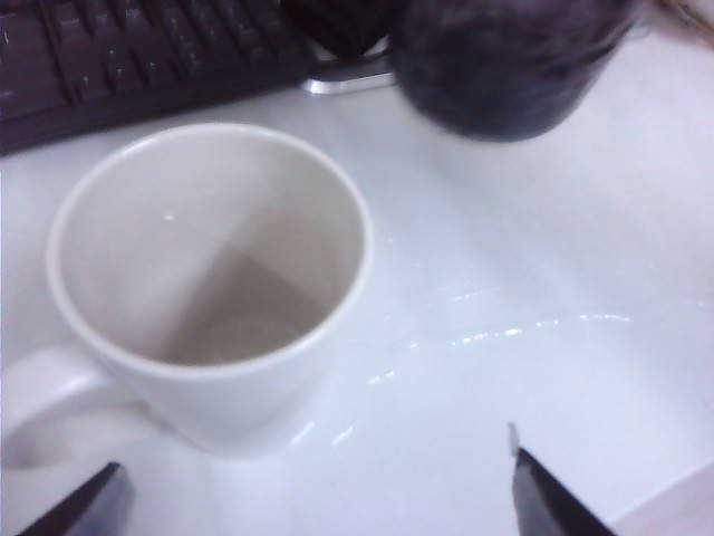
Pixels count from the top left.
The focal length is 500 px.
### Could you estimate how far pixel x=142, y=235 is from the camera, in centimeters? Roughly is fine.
Roughly 17 centimeters from the viewpoint.

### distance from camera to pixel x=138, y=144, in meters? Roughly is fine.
Pixel x=138, y=144 sits about 0.15 meters away.

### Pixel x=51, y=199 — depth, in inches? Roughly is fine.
The camera is 11 inches from pixel x=51, y=199.

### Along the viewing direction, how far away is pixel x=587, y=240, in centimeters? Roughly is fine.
It's roughly 31 centimeters from the lens.

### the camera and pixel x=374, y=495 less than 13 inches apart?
Yes

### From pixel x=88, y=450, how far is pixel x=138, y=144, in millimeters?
That's roughly 140 millimeters.

